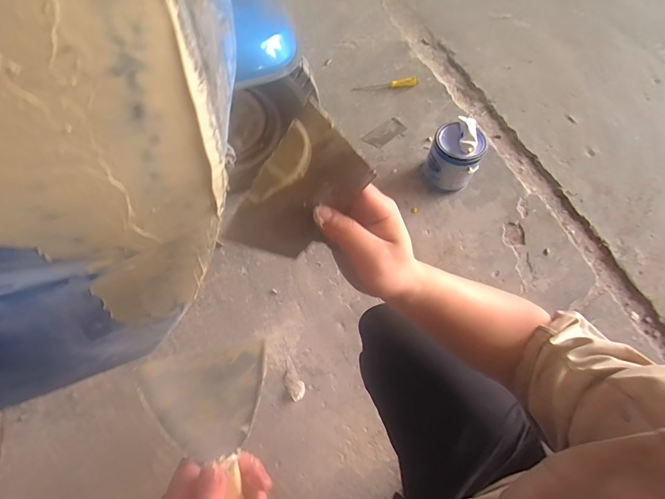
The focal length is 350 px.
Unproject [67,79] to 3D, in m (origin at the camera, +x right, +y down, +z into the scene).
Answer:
(-0.125, -0.080, 0.165)

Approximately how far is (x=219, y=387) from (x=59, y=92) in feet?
0.726

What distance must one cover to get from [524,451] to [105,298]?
0.538 metres

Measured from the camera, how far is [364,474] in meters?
0.828

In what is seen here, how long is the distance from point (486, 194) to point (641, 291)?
0.523 m

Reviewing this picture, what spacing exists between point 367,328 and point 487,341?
275mm

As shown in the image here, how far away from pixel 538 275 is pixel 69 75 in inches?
46.94

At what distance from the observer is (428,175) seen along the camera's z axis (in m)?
1.137

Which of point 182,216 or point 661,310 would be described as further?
point 661,310

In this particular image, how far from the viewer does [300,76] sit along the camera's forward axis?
2.711ft

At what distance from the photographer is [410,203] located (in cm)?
112.3

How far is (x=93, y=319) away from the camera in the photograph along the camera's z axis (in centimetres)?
35.8

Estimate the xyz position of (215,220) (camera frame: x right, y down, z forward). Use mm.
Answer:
(-109, -27, 325)

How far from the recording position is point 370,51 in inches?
57.43

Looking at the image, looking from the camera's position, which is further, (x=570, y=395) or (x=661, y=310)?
(x=661, y=310)

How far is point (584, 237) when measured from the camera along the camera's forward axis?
3.636 feet

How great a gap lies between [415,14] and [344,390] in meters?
1.699

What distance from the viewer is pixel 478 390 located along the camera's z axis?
49.7 centimetres

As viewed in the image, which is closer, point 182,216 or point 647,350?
point 182,216

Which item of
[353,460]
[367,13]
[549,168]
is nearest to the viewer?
[353,460]

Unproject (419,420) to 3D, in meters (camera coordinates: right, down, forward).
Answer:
(0.136, 0.268, 0.548)

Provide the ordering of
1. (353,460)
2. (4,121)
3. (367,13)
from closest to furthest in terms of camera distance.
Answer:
(4,121) → (353,460) → (367,13)

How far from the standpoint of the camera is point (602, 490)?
0.239 m
